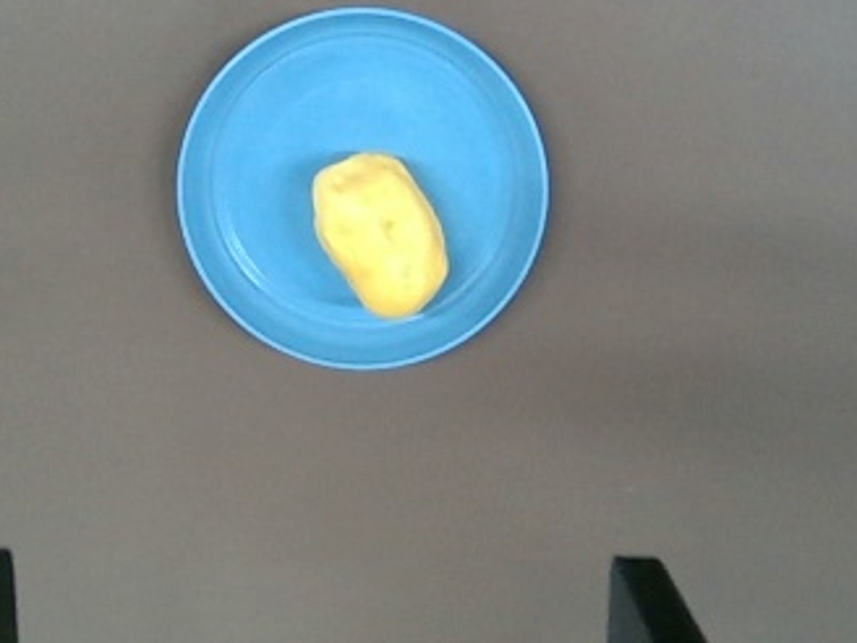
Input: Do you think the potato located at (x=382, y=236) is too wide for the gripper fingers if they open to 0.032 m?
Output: yes
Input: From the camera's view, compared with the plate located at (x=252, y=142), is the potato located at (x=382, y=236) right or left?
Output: right
